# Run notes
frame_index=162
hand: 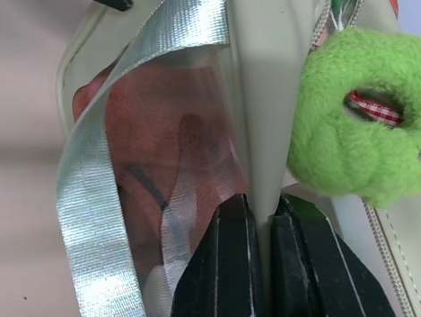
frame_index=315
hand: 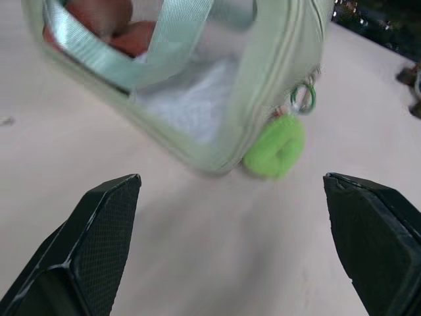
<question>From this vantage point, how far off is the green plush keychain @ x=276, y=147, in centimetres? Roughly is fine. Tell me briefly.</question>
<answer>About 21 centimeters.</answer>
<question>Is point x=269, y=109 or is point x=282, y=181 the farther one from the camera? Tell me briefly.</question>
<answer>Point x=282, y=181 is more distant.</answer>
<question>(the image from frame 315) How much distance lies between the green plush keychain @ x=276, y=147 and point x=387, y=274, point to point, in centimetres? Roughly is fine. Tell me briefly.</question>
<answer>I'd say 15 centimeters.</answer>
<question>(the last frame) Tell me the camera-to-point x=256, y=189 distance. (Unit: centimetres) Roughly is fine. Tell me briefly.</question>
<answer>21 centimeters from the camera.</answer>
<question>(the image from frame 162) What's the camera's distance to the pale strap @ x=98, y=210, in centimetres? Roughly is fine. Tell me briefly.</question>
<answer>Estimated at 12 centimeters.</answer>
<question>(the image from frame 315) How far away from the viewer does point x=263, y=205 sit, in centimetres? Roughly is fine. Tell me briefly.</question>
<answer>That's 20 centimeters.</answer>
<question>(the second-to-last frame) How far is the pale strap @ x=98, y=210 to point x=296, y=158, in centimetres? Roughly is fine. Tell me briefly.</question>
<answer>Roughly 7 centimeters in a straight line.</answer>
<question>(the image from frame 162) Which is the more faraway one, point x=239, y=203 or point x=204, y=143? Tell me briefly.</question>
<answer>Point x=204, y=143, I'd say.</answer>
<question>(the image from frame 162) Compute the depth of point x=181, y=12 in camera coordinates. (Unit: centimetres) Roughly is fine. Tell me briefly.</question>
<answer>Roughly 9 centimeters from the viewpoint.</answer>
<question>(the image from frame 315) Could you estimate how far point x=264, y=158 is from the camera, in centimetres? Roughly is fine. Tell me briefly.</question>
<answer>Around 20 centimeters.</answer>
